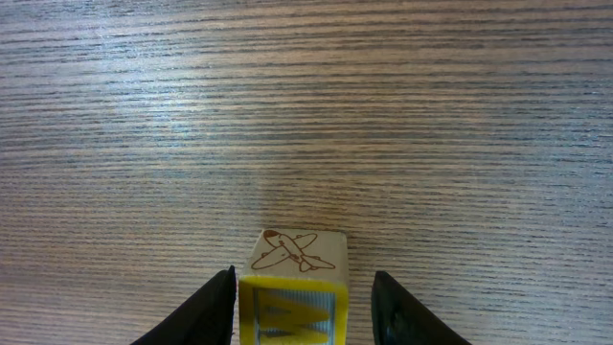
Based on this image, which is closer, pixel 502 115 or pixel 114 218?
pixel 502 115

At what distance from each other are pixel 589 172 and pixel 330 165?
81 mm

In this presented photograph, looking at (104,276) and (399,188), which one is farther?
(104,276)

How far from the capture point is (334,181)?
4.17 inches

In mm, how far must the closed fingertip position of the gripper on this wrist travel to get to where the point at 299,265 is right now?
11

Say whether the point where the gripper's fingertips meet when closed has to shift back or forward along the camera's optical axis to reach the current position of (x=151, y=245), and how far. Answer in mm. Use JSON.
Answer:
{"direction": "forward", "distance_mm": 25}

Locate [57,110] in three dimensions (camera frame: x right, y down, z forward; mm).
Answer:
(-88, -22, 110)

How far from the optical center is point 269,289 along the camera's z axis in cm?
8.2

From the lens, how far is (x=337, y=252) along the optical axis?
96mm

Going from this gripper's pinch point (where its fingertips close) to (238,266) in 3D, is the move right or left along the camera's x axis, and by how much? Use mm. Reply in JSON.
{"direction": "left", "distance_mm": 25}

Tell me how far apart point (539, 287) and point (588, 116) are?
0.059 meters

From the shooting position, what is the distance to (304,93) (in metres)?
0.100

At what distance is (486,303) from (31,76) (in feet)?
0.594

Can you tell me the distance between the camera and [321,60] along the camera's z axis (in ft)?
0.318

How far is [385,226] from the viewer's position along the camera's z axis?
0.354 ft

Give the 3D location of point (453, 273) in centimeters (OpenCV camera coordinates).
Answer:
(5.3, 3.6, 11.0)

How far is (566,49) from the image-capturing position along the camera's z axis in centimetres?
8.9

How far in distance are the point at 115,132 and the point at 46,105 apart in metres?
0.027

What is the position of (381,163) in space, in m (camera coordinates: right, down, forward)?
(0.026, -0.003, 0.103)

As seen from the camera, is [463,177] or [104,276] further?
[104,276]

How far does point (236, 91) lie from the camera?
102 mm

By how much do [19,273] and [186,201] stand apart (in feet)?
0.279

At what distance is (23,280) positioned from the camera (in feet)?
0.429

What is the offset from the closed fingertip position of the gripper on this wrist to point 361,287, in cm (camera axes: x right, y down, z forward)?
(2.2, 0.8, 2.0)

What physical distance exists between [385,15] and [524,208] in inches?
3.01
